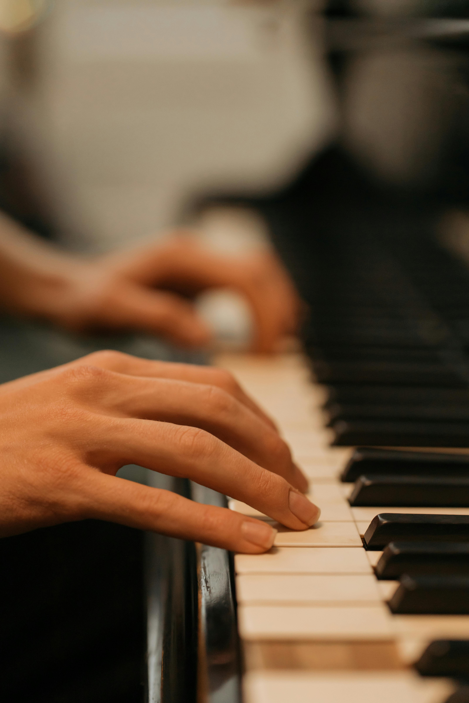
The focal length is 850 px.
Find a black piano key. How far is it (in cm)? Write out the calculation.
Position in the image: (387, 373)
Edges: (313, 370), (463, 380)
Span in the image = √((463 − 313)² + (380 − 370)²) = 150 px
True span ≈ 7.9 cm
Distance = focal length × true span ÷ span in the image = 850 × 7.9 ÷ 150 = 44.8 cm
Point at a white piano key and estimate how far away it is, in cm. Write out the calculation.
Position in the image: (313, 623)
Edges: (239, 621), (389, 623)
Span in the image = √((389 − 239)² + (623 − 621)²) = 150 px
True span ≈ 5.1 cm
Distance = focal length × true span ÷ span in the image = 850 × 5.1 ÷ 150 = 28.9 cm
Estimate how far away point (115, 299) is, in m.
0.504
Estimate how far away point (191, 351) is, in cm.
48.9
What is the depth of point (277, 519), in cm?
32.2
